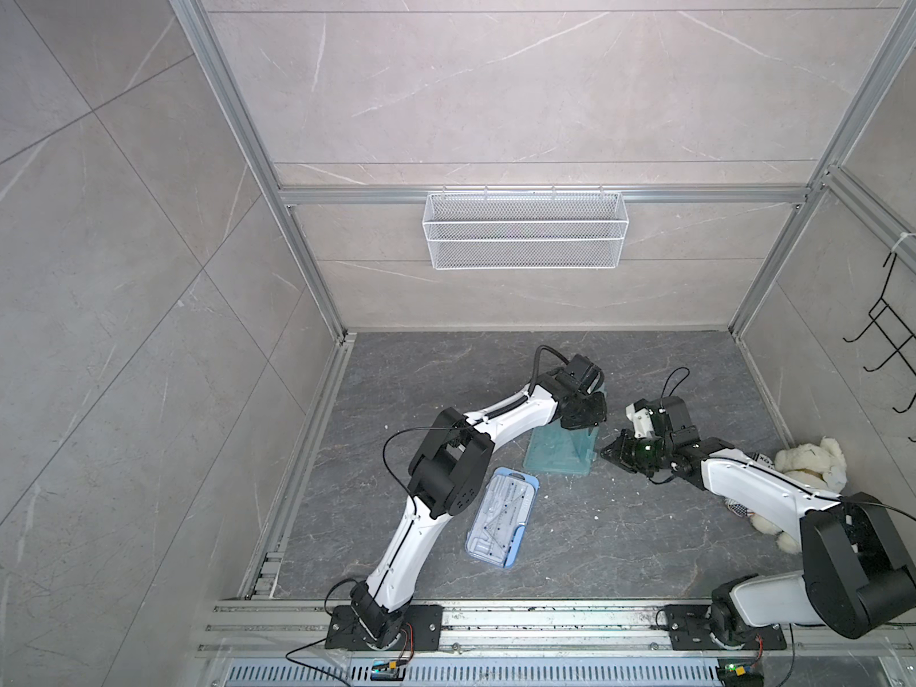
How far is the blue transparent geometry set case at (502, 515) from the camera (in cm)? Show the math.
Opposite edges: (484, 561), (519, 469)
Actual size ≈ 20.3 cm
Size in pixels = √((519 - 484)² + (561 - 469)²) = 98 px
Focal length ≈ 420 px
Distance = focal length × actual size / size in pixels = 420 × 20.3 / 98 = 87.0 cm
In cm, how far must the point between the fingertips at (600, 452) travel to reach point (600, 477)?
8.1
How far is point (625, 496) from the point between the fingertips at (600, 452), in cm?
11.7
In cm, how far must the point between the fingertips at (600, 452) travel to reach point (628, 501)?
12.5
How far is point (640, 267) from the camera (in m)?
1.109
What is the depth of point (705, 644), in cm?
73.2
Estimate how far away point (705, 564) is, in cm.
82.4
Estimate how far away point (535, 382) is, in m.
0.726
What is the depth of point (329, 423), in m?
1.038
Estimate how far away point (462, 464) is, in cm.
56.6
